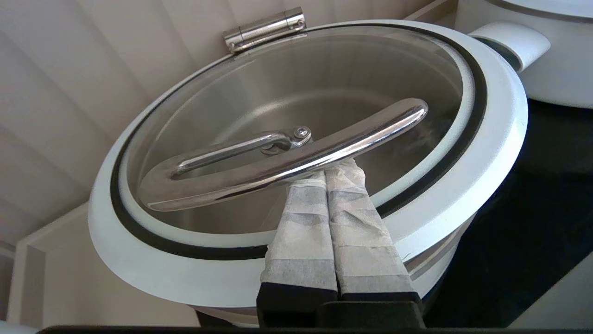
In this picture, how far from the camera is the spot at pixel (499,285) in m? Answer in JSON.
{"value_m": 0.283}
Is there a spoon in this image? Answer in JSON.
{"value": false}
